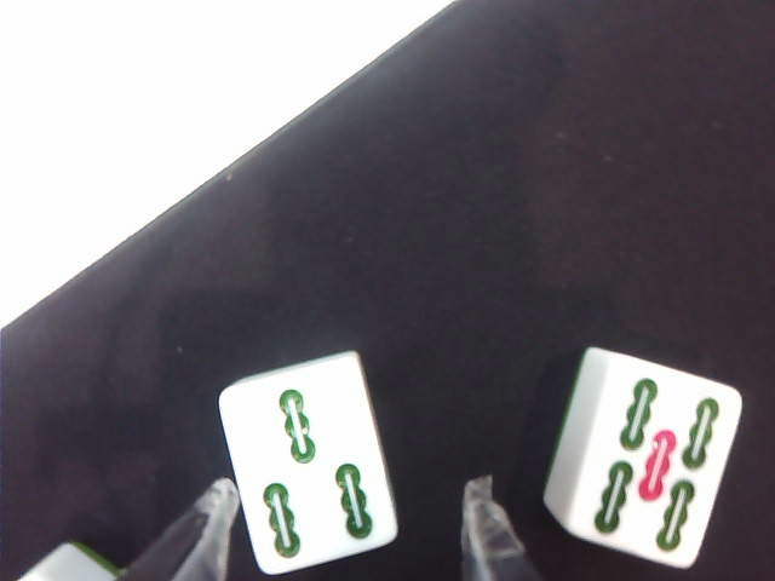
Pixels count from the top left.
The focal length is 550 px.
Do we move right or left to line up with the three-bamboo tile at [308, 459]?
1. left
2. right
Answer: 1.
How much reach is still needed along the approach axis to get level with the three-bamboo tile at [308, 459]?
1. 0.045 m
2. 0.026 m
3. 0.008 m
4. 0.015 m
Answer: 2.
